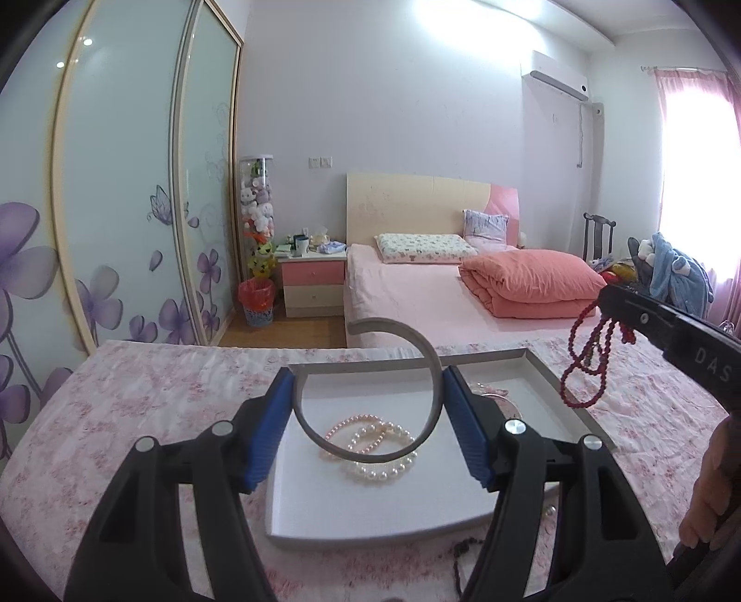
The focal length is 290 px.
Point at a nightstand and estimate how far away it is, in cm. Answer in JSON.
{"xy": [315, 277], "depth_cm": 192.8}
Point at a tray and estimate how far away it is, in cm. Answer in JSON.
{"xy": [317, 504], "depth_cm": 19.0}
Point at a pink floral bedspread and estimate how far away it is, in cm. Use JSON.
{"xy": [135, 389], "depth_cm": 28.0}
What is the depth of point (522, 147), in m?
2.02
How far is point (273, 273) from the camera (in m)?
2.03
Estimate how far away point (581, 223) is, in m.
2.38
